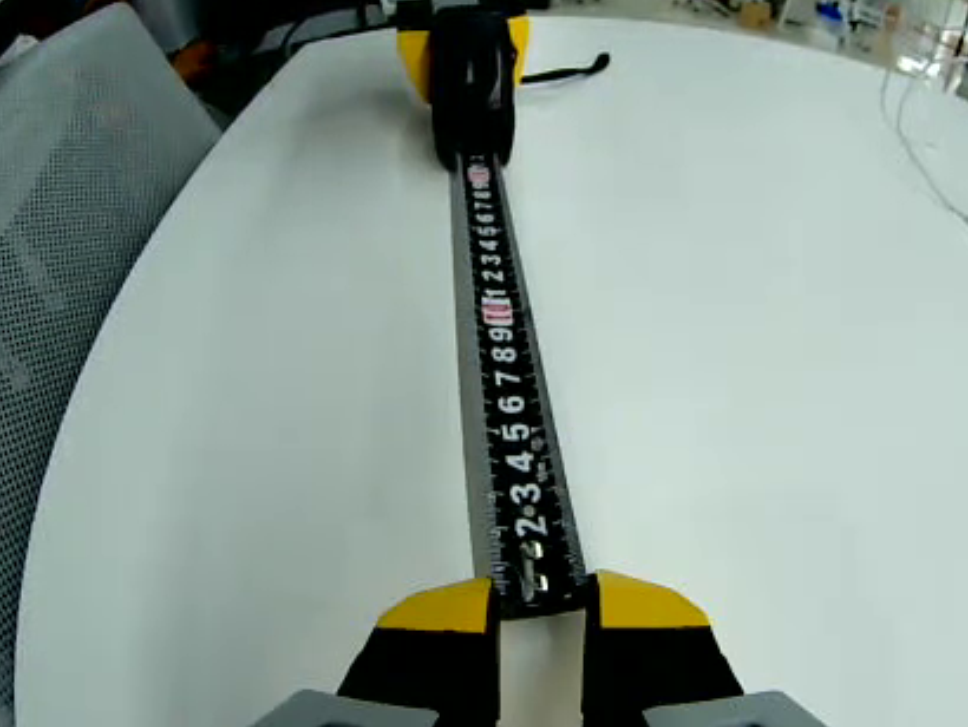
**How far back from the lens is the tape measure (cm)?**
about 13.9 cm

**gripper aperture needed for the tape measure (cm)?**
about 2.7 cm

